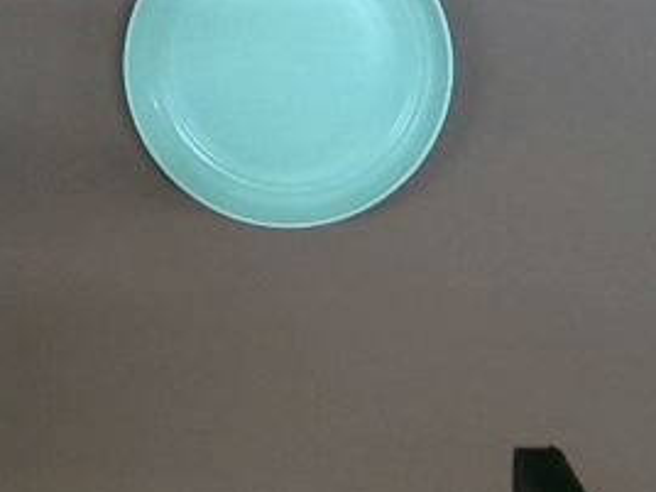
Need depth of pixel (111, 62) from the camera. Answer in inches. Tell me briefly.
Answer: It's roughly 22.6 inches from the lens.
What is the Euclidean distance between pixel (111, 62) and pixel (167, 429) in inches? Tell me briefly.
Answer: 10.0 inches or so.
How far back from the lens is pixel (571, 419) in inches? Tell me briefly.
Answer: 26.0 inches.
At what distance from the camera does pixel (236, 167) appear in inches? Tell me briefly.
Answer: Estimated at 23.2 inches.
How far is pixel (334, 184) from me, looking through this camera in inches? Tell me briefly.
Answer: I'd estimate 23.3 inches.
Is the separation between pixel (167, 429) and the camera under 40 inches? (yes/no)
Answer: yes
